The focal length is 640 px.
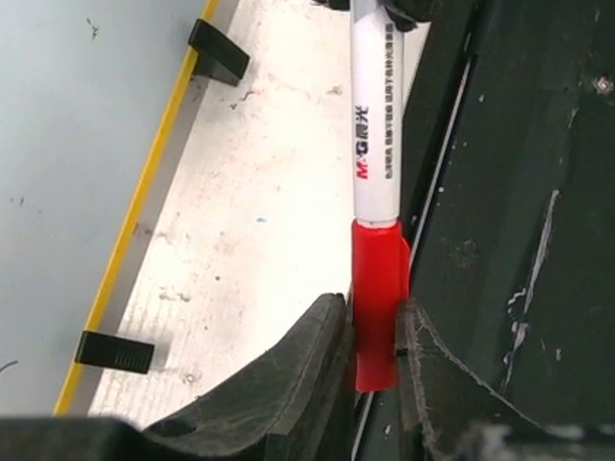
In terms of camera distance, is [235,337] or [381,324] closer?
[381,324]

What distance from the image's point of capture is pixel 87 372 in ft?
0.916

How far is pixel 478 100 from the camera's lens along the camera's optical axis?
1.106 ft

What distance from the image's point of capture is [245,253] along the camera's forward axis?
12.12 inches

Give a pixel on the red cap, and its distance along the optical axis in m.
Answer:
[378,297], 0.136 m

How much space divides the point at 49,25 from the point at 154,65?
0.160 feet

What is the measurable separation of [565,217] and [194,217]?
0.635ft

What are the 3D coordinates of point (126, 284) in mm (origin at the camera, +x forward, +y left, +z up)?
(294, 79, -24)

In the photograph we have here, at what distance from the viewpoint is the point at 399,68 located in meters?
0.119

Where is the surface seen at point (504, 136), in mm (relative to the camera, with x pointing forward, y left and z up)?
(334, -107, 51)

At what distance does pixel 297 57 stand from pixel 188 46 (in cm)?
6.0

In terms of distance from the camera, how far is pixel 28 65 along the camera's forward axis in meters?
0.237

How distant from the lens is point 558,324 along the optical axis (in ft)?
1.042

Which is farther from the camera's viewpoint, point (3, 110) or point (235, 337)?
point (235, 337)

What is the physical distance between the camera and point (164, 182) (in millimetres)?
303

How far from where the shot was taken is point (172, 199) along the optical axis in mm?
308

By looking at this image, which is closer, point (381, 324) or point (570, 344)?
point (381, 324)
